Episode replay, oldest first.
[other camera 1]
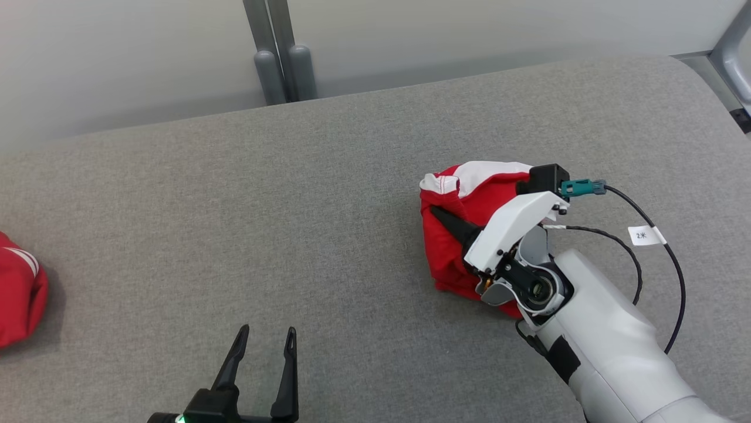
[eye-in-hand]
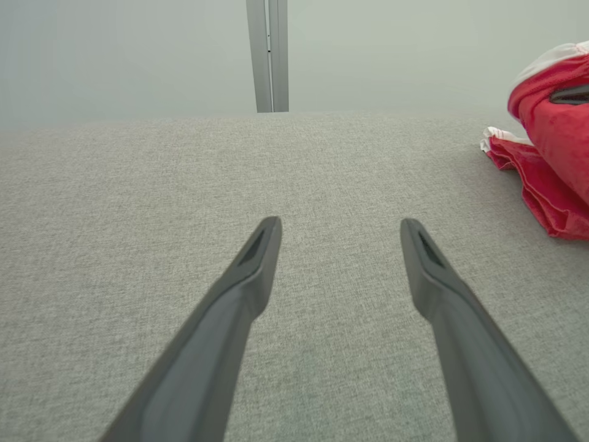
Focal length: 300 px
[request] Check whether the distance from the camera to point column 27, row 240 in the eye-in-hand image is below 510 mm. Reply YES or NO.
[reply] YES
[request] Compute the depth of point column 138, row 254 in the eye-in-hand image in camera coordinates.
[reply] Its depth is about 201 mm.
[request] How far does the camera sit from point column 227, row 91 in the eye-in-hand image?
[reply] 642 mm from the camera.
